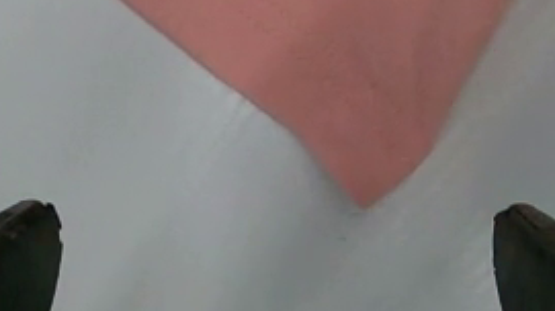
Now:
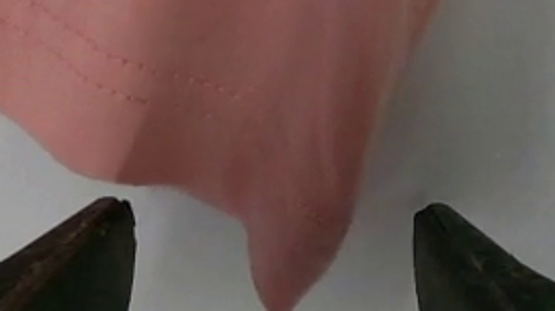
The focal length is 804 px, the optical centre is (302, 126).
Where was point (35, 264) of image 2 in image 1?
on the gripper
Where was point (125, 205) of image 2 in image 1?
on the gripper
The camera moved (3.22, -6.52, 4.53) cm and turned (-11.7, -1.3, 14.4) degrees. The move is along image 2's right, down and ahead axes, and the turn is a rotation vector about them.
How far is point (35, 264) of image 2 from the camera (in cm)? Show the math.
In image 1: it moves with the camera, so can't triangulate
Depth by eye ~ 10.8 cm
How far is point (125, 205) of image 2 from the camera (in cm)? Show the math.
In image 1: it moves with the camera, so can't triangulate
Depth by eye ~ 14.5 cm
